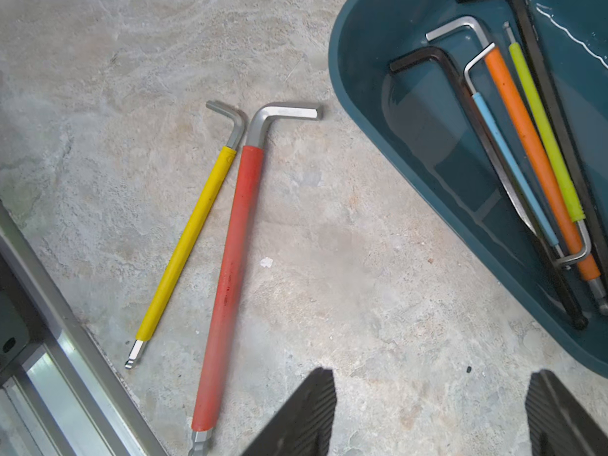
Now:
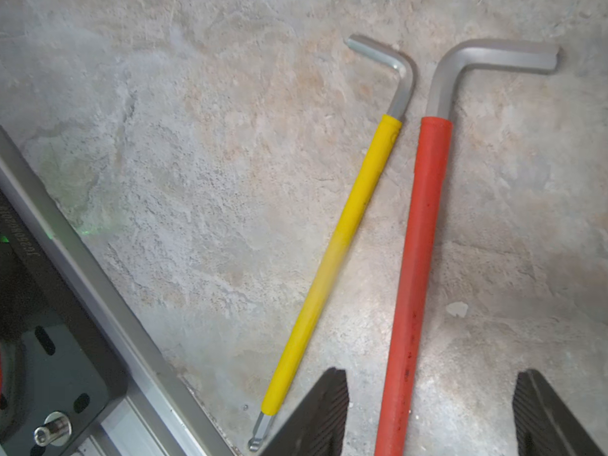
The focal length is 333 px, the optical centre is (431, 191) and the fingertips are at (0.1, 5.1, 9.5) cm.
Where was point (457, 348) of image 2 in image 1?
[265, 287]
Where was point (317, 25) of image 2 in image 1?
[191, 95]
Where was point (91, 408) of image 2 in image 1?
[15, 348]
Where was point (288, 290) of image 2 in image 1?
[162, 259]
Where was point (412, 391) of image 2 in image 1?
[235, 317]
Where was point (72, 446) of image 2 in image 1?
out of view
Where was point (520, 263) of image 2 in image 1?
[303, 231]
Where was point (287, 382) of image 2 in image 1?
[155, 319]
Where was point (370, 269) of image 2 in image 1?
[215, 242]
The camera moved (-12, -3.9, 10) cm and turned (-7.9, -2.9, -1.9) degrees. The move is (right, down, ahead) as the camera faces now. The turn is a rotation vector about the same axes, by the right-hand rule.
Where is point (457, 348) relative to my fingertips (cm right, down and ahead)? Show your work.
Same point in image 1: (265, 287)
Lens distortion: small
With the camera's turn undone = (265, 287) rotated by (7.9, 2.9, 1.9) degrees = (288, 232)
Shift in x = 288 - 457 = -169 px
Pixels from centre = 288 - 431 = -143 px
Depth = (focal length * move right - pixels from centre * move ahead) / shift = (333 * (-12) - (-143) * 10) / (-169) = (-3996 - (-1430)) / (-169) = -2566 / (-169) = 15.2 cm
Right of the camera ≈ 1.2 cm
Down from the camera ≈ 6.7 cm
Offset = (right, down, depth) - fingertips = (1.2, 6.7, 15.2) - (0.1, 5.1, 9.5) = (1.1, 1.6, 5.7) cm
If I closed now, would that point be between the fingertips? no
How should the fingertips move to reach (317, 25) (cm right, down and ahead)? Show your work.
Same point in image 1: (191, 95)
Lens distortion: small
With the camera's turn undone = (191, 95) rotated by (7.9, 2.9, 1.9) degrees = (208, 39)
Shift in x = 208 - 317 = -109 px
Pixels from centre = 208 - 431 = -223 px
Depth = (focal length * move right - pixels from centre * move ahead) / shift = (333 * (-12) - (-223) * 10) / (-109) = (-3996 - (-2230)) / (-109) = -1766 / (-109) = 16.2 cm
Right of the camera ≈ -5.5 cm
Down from the camera ≈ -7.5 cm
Offset = (right, down, depth) - fingertips = (-5.5, -7.5, 16.2) - (0.1, 5.1, 9.5) = (-5.6, -12.6, 6.7) cm
If I closed now, would that point be between the fingertips? no
